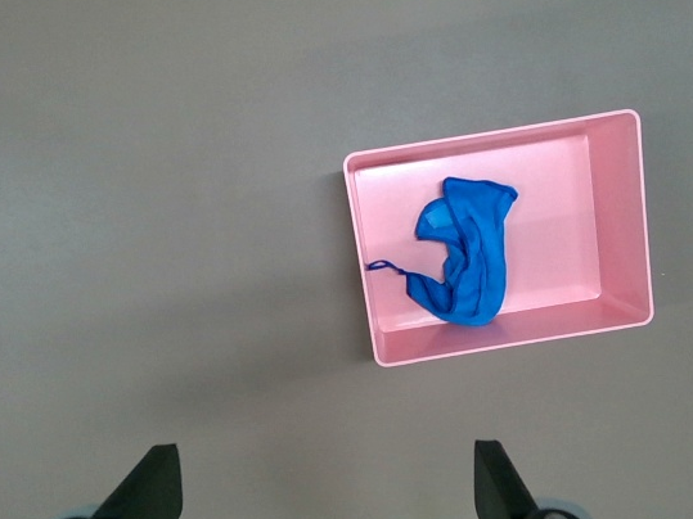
Less than 410 mm between the lens and the pink bin near 615,230? Answer: no
what is distance of the surface at 691,253 to the camera
(Unit: millimeters) Roughly is fine. Just the number. Answer: 637
Along the viewing direction, how far away is the cloth near 467,262? (Unit: millimeters) Roughly is fine. Just the number. Answer: 614
In three-dimensional space, how far apart are the cloth near 467,262 and the pink bin near 615,230? (Unit: millimeters) Roughly is fine. Just the number. Answer: 182
